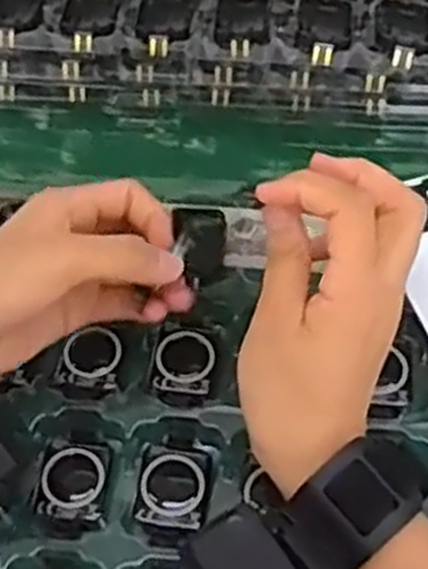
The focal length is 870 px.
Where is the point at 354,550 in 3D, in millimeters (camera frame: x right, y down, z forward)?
(51, 97, 329)

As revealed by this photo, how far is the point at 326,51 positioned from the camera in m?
0.492

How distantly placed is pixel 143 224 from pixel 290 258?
0.080m

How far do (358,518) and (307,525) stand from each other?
0.021 meters

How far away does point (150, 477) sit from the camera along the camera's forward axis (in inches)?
15.96

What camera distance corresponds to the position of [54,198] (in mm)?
380

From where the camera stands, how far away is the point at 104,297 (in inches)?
16.25

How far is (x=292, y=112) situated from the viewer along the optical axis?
52.7 cm

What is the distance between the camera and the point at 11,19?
1.689ft

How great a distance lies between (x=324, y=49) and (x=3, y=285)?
24.3cm

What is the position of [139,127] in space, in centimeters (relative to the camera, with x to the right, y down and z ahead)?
(-4.6, -9.8, 53.2)

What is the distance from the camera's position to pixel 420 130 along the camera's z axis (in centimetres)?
52.1

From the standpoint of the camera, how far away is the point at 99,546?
0.386 m

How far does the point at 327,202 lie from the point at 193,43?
0.662 feet

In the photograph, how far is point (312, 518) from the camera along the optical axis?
336mm

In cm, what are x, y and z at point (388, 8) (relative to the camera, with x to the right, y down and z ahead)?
(10.3, -16.4, 51.3)

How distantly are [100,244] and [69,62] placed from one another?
202mm

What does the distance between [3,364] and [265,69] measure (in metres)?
0.244
